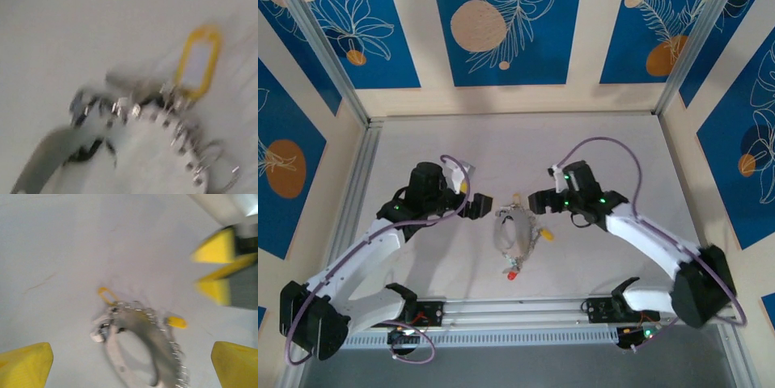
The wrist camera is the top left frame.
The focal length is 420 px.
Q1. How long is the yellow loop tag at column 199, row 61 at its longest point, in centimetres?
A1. Roughly 4.9 cm

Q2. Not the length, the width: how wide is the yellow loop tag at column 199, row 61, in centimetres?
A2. Roughly 2.3 cm

